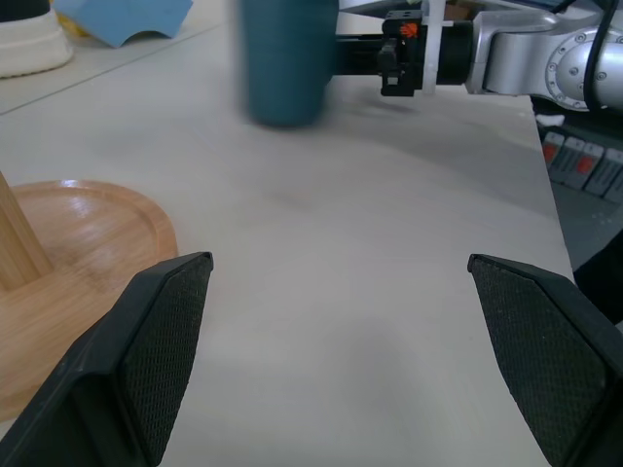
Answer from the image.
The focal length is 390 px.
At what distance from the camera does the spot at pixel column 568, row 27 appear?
Depth: 26.6 centimeters.
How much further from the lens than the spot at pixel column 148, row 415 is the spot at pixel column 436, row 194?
by 18.5 centimeters
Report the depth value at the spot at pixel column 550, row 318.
The depth is 7.0 centimeters.
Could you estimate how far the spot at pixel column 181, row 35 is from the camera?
About 46.0 centimeters.
